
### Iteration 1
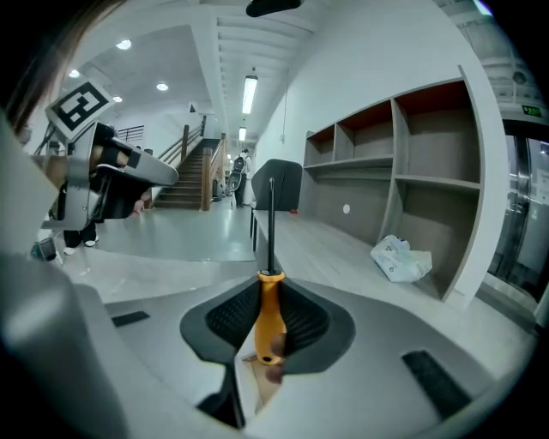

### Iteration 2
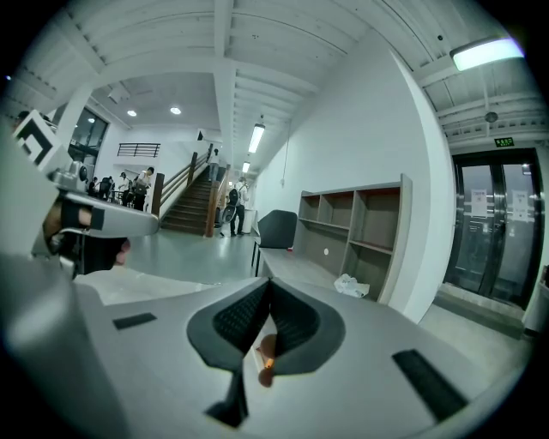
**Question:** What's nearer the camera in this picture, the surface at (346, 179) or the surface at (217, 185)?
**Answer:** The surface at (346, 179)

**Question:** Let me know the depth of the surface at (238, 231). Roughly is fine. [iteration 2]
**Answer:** Around 140 inches

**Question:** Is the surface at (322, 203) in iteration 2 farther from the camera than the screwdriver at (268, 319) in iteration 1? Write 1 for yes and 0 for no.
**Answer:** 1

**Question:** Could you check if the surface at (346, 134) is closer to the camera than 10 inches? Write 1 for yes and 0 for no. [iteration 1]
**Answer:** 0

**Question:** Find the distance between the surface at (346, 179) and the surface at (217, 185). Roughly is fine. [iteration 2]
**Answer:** Around 104 inches

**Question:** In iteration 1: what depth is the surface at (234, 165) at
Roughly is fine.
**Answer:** Around 118 inches

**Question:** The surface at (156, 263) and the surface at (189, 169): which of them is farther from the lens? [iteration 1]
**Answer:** The surface at (189, 169)

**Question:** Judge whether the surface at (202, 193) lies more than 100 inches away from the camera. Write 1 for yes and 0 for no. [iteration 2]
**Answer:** 1

